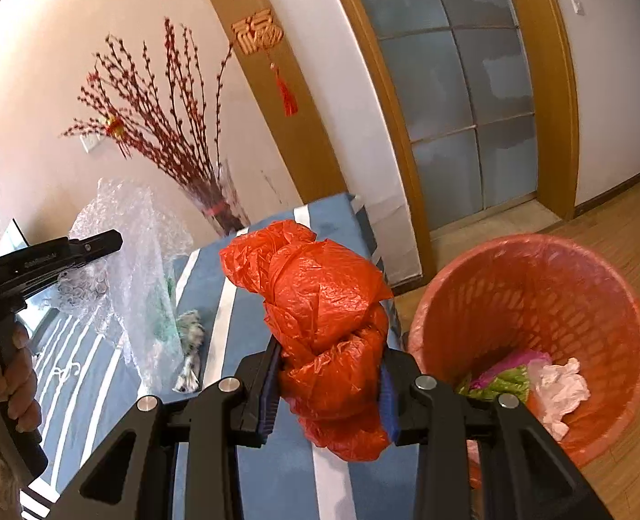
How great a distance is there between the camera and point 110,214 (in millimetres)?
198

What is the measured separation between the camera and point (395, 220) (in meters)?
1.049

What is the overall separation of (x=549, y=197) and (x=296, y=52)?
154.3cm

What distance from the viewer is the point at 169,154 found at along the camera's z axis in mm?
505

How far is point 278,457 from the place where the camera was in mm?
195

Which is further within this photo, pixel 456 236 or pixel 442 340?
pixel 456 236

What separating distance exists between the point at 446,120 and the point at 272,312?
134.0 centimetres

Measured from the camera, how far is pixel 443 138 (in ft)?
3.777

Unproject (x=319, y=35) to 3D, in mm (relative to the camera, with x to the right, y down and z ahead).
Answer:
(-6, -679, 647)

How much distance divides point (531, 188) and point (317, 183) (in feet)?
4.499

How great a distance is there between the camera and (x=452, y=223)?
4.687ft

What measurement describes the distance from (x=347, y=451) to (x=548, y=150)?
1.692 meters

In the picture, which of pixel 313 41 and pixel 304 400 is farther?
pixel 313 41

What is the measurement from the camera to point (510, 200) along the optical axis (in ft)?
4.471

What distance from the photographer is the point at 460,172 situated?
125.7cm

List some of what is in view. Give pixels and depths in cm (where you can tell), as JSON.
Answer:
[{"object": "orange mesh waste basket", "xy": [602, 283]}, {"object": "bunched orange plastic bag", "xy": [324, 311], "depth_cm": 9.9}]

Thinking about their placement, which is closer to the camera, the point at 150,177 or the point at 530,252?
the point at 530,252

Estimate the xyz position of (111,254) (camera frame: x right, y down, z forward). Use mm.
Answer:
(-173, -5, 185)
